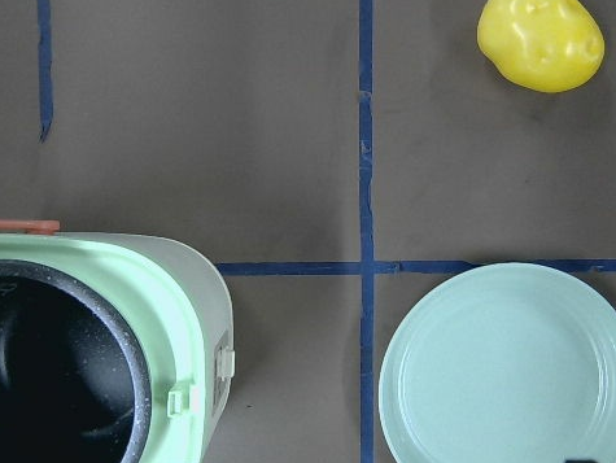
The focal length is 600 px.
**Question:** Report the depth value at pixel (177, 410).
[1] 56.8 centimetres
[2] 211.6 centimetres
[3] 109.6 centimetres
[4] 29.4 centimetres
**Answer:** 4

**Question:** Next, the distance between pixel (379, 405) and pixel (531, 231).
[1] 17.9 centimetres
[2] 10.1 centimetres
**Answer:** 1

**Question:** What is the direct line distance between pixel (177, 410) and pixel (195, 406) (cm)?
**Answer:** 1.1 centimetres.

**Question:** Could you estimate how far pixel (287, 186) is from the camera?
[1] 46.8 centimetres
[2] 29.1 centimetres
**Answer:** 1

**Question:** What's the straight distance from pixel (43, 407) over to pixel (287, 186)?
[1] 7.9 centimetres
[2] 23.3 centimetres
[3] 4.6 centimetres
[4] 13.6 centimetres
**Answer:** 2

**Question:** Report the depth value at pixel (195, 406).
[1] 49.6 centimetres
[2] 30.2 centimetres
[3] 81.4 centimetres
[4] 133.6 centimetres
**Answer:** 2

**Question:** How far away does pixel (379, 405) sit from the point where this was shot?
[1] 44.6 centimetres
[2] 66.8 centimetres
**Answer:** 1

